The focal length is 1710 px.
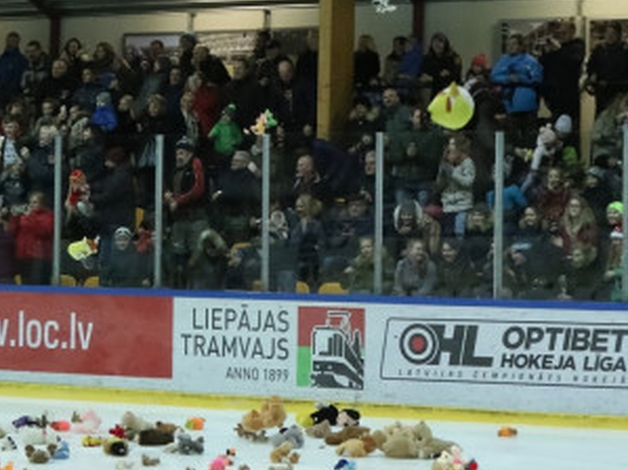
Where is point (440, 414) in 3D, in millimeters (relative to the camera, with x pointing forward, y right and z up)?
(13629, 1011, -1440)

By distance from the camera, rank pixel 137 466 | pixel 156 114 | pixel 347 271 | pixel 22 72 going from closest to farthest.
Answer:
pixel 137 466 → pixel 347 271 → pixel 156 114 → pixel 22 72

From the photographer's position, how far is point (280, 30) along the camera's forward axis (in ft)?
73.3

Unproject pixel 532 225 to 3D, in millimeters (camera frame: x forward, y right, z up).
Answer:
(13324, 1711, 74)

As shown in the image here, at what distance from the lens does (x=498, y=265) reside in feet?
44.3

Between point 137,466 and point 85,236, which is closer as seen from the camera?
point 137,466

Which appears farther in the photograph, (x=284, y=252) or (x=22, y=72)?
(x=22, y=72)

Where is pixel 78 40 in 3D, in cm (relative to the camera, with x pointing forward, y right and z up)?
(2143, -293, 242)

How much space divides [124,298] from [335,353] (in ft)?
7.16

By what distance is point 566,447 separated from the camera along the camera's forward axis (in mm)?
11445

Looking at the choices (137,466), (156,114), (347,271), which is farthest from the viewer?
(156,114)

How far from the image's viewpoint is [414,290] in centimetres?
1386

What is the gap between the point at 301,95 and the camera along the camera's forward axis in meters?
17.8

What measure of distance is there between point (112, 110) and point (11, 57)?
284 cm

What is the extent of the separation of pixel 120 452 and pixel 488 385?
4092 mm

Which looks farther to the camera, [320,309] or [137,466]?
[320,309]

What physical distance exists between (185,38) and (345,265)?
5.02m

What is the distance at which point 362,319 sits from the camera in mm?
14084

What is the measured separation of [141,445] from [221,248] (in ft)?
13.5

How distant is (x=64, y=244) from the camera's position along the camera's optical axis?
1541cm

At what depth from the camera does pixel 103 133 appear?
627 inches

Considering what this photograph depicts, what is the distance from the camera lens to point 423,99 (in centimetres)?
1693

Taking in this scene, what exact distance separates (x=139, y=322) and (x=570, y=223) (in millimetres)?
4177
